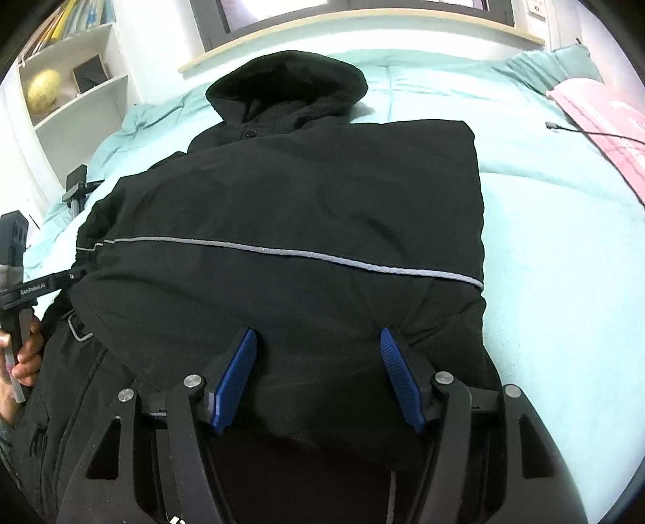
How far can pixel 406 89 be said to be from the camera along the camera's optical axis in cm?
39.2

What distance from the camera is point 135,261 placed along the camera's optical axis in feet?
0.51

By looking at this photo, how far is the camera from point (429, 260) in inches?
4.64

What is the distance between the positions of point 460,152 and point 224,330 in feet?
0.65

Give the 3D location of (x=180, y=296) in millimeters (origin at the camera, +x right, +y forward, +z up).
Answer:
(-87, 137, -17)

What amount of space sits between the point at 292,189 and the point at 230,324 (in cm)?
9.1

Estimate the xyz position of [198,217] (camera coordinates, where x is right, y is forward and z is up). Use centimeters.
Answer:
(-8.9, 16.2, 3.7)

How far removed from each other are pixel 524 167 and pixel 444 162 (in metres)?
0.14

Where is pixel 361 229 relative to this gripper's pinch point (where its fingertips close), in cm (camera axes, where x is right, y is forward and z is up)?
(2.1, 0.4, 5.8)

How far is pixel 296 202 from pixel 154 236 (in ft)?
0.40

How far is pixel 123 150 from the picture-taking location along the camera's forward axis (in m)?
0.66

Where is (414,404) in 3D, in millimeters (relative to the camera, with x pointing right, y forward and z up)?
(29, 66, -42)

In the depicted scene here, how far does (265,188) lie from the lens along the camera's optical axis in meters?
0.16

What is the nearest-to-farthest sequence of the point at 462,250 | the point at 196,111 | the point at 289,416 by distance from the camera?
the point at 289,416
the point at 462,250
the point at 196,111

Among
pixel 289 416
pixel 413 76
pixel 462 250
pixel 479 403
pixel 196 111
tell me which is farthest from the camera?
pixel 196 111

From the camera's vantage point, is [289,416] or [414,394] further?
[289,416]

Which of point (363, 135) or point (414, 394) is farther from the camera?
point (363, 135)

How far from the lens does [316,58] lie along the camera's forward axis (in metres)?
0.28

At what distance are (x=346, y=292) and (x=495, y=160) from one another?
226 millimetres

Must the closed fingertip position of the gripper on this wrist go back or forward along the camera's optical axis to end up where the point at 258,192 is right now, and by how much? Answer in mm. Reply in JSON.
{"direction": "forward", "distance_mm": 30}

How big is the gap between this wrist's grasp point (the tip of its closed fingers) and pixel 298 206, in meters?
0.08

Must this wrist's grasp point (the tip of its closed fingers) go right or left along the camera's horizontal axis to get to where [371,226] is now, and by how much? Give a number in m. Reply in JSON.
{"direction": "right", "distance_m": 0.026}

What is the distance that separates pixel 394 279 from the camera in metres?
0.12

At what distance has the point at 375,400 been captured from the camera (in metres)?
0.09

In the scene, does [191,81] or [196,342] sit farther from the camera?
[191,81]

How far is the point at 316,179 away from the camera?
0.505 feet

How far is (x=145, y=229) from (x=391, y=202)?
19.6cm
